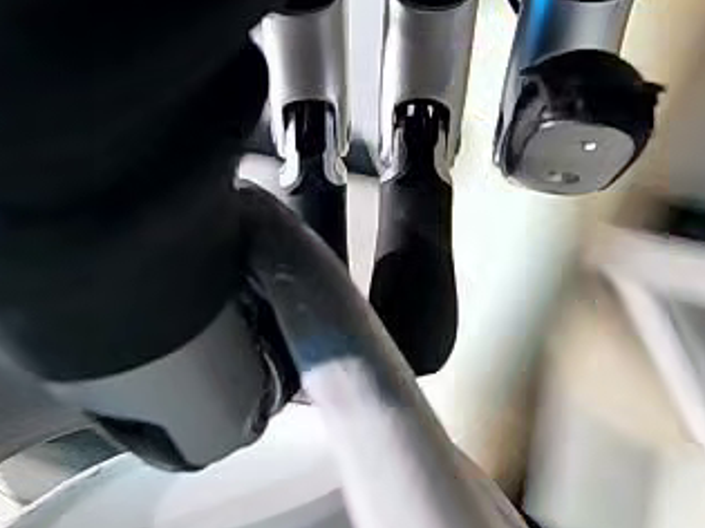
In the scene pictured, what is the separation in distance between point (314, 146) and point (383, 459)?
0.083 meters

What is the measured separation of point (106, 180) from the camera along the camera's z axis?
0.188ft

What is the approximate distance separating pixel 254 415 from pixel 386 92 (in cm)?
8.4

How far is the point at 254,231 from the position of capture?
0.094m

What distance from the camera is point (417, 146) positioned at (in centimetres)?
15.0

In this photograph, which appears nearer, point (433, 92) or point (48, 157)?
point (48, 157)

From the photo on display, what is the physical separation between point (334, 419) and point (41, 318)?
34 mm

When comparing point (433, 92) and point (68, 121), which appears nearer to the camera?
point (68, 121)

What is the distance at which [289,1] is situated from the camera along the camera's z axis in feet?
0.411

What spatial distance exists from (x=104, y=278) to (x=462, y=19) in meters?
0.093

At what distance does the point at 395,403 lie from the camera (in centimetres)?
8.2

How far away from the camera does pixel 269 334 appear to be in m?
0.093

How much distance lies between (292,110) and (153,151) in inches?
3.47

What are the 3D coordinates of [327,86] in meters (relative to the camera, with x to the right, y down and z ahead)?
(-0.005, -0.039, 0.143)

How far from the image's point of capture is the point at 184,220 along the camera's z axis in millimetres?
66

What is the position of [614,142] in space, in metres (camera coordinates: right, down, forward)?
(0.047, -0.022, 0.119)

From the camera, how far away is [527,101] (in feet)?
0.396

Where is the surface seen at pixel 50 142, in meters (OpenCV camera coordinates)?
(-0.024, -0.010, 0.052)

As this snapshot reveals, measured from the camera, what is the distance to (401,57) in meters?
0.138

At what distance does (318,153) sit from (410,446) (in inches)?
3.19
